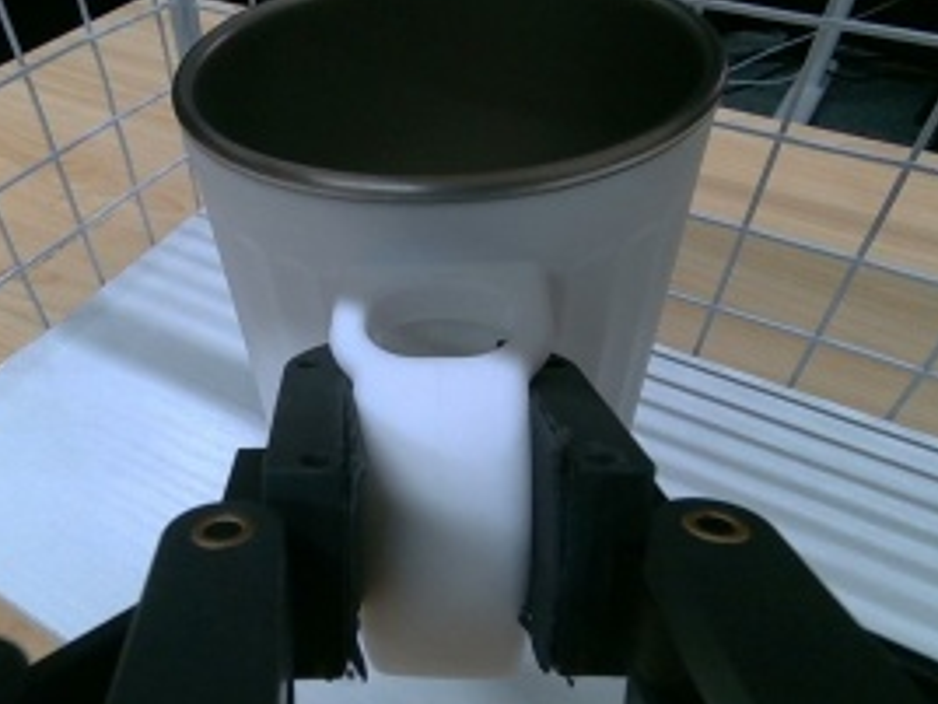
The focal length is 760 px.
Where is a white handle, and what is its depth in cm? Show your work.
Position in the image: (449, 478)
Endpoints: (441, 271), (441, 674)
Apparent size = 674 - 271 = 403 px
Actual size: about 4.6 cm
Distance from the camera = focal length * actual size / apparent size = 760 * 4.6 / 403 = 8.7 cm
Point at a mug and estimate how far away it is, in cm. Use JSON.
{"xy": [442, 113], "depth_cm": 16.9}
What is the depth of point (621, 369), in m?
0.121
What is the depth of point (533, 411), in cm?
8.1
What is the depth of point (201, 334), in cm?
23.9
